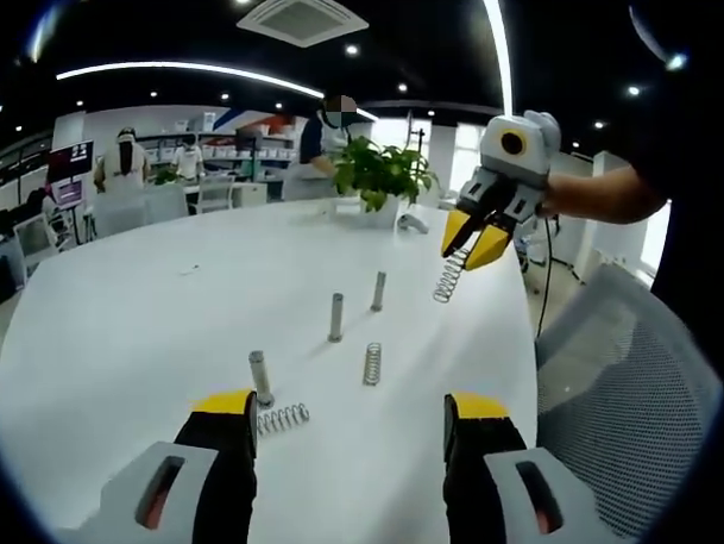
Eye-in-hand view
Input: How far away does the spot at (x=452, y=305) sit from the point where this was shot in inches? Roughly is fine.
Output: 16
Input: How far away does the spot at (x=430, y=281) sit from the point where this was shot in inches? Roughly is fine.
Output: 19
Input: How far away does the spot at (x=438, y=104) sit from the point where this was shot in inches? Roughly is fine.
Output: 158
